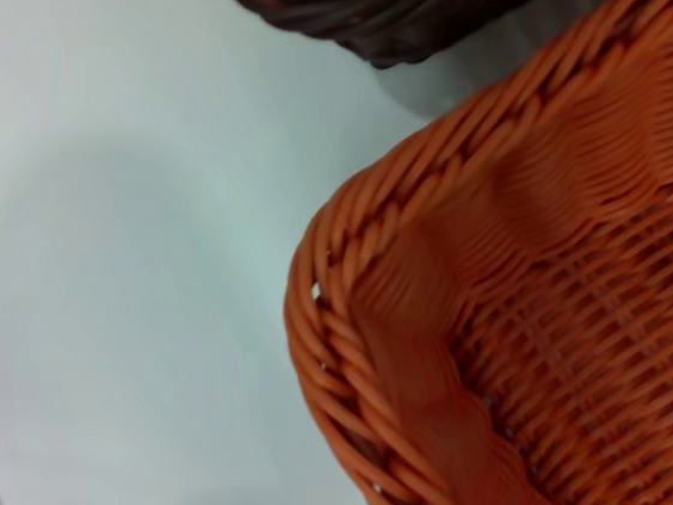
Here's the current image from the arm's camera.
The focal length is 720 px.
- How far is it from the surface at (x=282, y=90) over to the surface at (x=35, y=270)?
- Close to 11.4 cm.
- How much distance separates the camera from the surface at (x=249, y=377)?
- 26.6 cm or so.
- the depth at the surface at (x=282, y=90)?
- It's roughly 26.0 cm from the lens.
